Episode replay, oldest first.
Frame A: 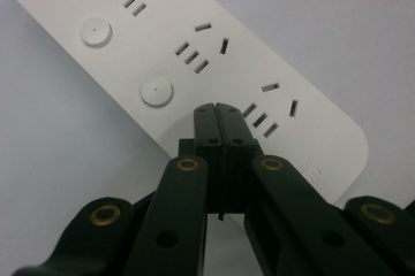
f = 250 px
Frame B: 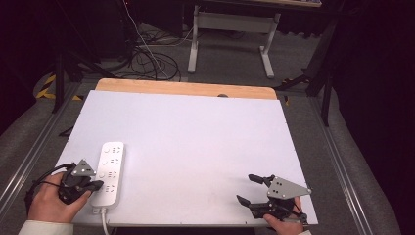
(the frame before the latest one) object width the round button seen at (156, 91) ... 14 mm
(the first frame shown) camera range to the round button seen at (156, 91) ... 112 mm
